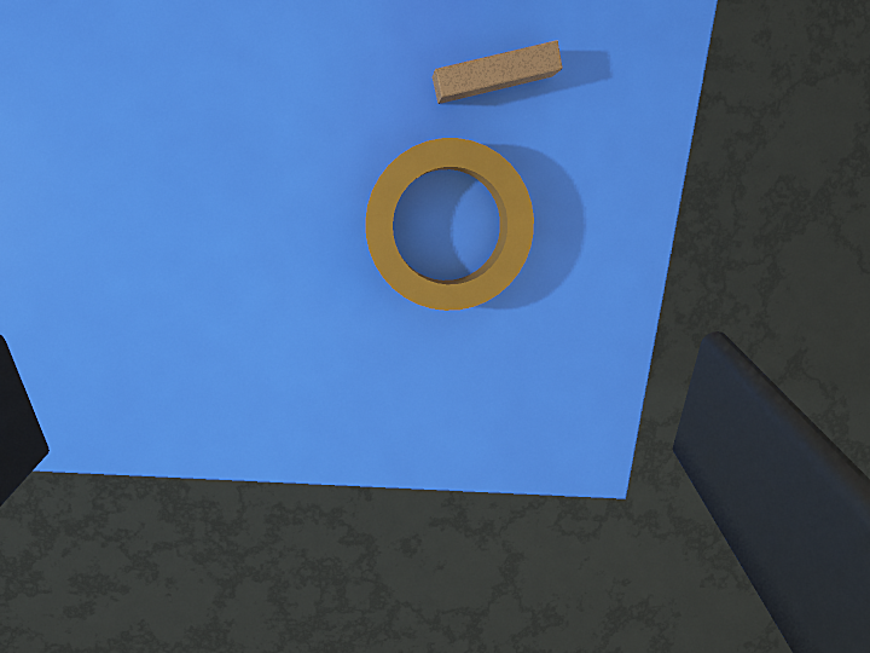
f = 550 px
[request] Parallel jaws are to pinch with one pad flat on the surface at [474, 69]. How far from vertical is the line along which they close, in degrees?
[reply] 0 deg
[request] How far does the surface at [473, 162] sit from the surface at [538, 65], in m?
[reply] 0.07 meters
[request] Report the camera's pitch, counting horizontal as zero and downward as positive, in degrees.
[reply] 77 deg
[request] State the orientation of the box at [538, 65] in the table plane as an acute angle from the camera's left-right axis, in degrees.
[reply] 14 deg
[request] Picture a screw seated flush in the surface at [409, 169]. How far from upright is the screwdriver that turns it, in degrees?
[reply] 0 deg
